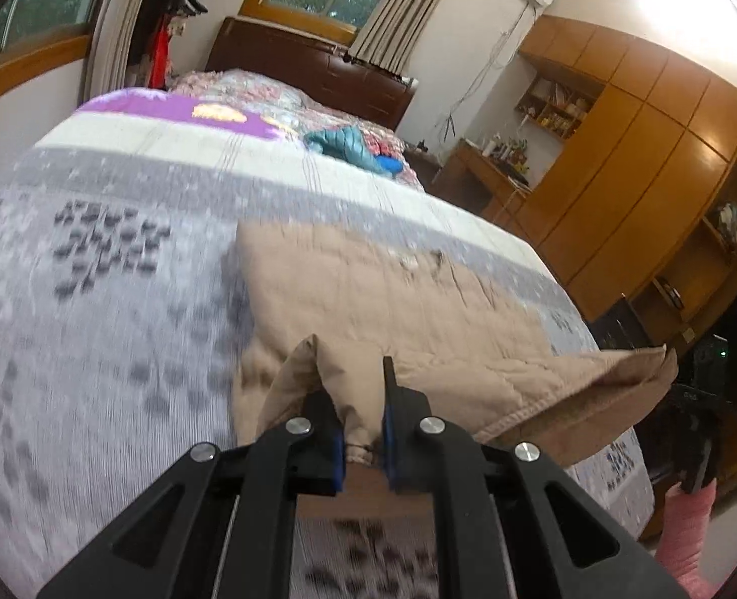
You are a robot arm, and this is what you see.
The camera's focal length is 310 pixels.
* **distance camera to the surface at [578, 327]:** 0.72 m.
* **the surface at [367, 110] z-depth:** 2.39 m.
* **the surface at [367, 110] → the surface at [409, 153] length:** 0.55 m.
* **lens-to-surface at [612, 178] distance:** 1.37 m.
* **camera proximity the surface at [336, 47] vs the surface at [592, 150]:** The surface at [592, 150].
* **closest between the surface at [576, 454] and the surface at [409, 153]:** The surface at [576, 454].
